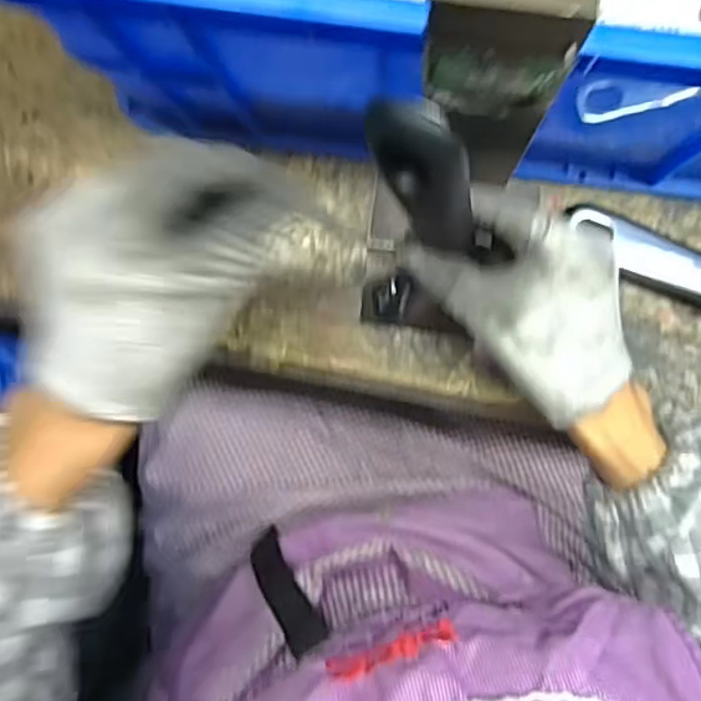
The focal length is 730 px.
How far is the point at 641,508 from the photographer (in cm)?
33.8

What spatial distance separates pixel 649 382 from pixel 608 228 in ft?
0.32

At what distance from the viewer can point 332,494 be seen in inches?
23.83

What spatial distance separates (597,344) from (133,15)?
241mm

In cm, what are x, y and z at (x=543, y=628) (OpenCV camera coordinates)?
(8.4, 11.4, 32.1)

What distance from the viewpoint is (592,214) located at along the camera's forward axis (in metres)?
0.42

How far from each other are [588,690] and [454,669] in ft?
0.17

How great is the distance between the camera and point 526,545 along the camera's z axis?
52.2cm

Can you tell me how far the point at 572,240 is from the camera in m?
0.31

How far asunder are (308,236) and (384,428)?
0.744ft

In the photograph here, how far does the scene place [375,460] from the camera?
0.64 metres

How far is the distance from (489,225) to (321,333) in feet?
0.54

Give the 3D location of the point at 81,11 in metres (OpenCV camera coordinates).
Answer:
(-0.107, -0.138, 0.298)

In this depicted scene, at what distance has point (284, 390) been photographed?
651mm

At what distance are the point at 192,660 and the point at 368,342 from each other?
9.60 inches

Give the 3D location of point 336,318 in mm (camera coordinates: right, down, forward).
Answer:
(-6, -22, 455)

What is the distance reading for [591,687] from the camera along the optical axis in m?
0.29

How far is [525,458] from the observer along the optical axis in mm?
586
